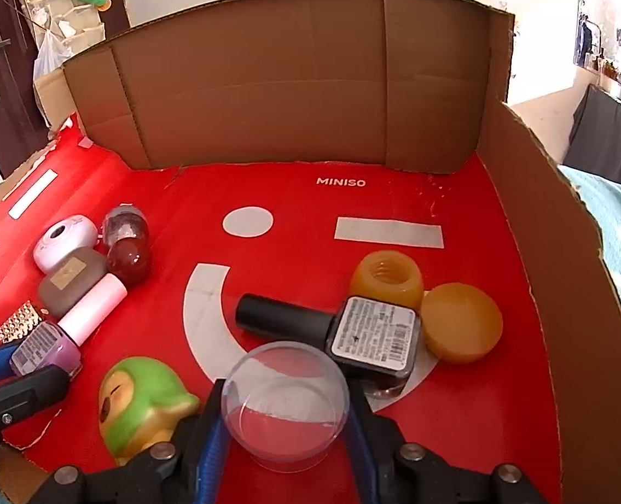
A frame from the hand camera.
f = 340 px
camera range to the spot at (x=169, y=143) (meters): 0.27
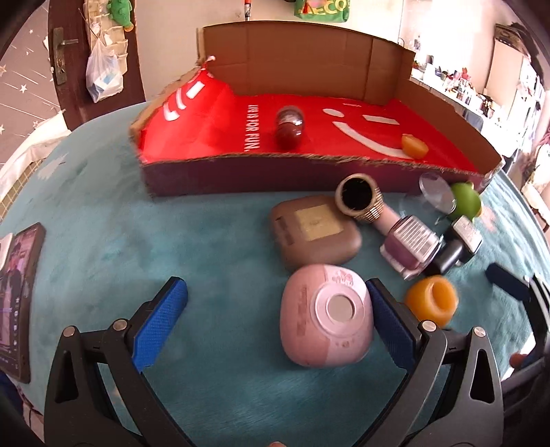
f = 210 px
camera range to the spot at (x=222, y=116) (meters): 0.23
